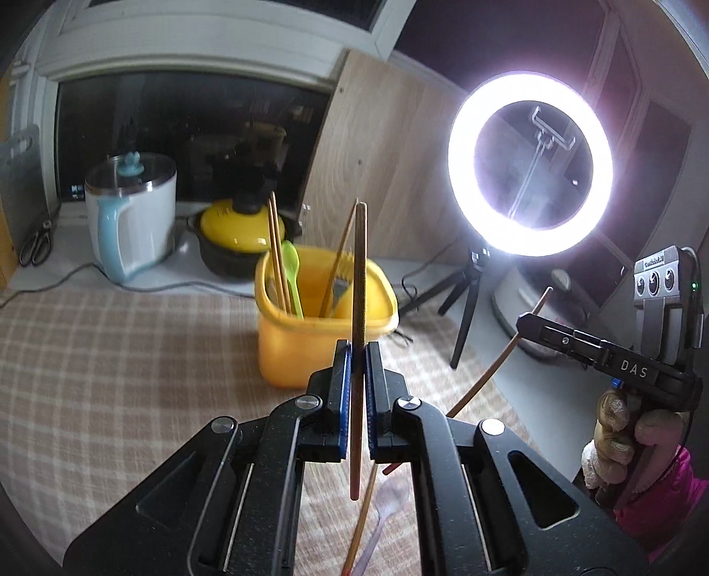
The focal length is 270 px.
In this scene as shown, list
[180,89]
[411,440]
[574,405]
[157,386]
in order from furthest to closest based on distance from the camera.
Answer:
[574,405]
[180,89]
[157,386]
[411,440]

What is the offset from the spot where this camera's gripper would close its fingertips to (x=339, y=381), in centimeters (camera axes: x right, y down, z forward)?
(-0.5, 0.0, -4.2)

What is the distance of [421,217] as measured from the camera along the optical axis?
62.5 cm

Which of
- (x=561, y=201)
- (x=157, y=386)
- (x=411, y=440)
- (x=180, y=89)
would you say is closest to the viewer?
(x=411, y=440)

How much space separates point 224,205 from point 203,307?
6.54 inches

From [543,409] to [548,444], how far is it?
87mm

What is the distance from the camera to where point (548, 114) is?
23.7cm

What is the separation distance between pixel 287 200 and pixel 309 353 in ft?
1.451

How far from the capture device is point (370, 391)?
86 millimetres

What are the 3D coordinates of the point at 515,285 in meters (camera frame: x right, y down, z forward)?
(0.376, 0.010, 0.565)

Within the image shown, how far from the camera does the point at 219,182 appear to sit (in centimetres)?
50.8

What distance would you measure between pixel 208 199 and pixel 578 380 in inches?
42.55

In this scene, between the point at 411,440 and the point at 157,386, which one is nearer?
the point at 411,440

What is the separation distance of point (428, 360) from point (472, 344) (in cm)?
14.3

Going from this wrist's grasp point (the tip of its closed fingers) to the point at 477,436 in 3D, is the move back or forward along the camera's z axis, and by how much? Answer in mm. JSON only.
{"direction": "back", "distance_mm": 66}

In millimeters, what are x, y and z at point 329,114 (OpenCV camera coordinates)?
(-45, -288, 410)

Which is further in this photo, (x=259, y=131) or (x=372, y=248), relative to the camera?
(x=372, y=248)

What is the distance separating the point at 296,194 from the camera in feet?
1.961

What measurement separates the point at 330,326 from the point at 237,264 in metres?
0.220

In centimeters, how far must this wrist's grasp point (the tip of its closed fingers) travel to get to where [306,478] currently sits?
21.2

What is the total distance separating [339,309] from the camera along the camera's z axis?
0.340 meters

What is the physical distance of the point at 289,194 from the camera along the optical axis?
59.3 centimetres

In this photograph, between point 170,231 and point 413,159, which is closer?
point 170,231

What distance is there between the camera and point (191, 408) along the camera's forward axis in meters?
0.242

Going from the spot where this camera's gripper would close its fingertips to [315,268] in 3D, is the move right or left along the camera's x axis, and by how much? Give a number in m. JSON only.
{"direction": "left", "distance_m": 0.048}

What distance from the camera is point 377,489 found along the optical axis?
0.244m

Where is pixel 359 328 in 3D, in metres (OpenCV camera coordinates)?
(0.001, 0.021, 0.116)
